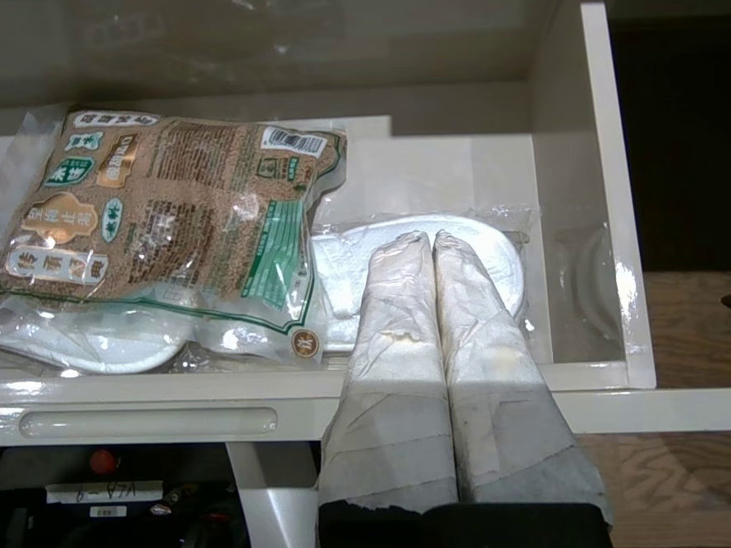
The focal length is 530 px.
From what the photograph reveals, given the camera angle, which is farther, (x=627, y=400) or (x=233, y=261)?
(x=233, y=261)

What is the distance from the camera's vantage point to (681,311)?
0.832 m

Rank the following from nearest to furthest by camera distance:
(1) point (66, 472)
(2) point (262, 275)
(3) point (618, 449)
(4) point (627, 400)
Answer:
(4) point (627, 400) → (2) point (262, 275) → (1) point (66, 472) → (3) point (618, 449)

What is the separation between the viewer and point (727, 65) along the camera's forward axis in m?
0.910

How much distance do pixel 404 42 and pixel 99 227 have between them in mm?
296

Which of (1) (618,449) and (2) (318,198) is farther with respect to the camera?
(1) (618,449)

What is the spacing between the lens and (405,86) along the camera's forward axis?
0.508 m

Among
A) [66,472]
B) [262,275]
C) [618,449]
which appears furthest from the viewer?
[618,449]

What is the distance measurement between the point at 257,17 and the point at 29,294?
0.283 meters

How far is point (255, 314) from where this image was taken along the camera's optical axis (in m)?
0.411

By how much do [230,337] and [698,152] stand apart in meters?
0.863

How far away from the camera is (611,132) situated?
0.319m

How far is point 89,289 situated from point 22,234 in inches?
2.88

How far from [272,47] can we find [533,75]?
0.231m

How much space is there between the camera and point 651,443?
31.88 inches

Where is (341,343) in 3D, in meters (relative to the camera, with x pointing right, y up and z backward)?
(-0.019, -0.056, -0.424)

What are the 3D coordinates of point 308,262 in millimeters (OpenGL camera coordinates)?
(-46, 9, -428)

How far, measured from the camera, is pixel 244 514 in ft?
1.818

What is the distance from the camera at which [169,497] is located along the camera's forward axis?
57.1 centimetres

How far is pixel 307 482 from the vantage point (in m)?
0.569

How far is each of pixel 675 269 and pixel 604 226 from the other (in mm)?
637

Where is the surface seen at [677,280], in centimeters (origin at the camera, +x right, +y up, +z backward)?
(51.3, -1.2, -84.1)
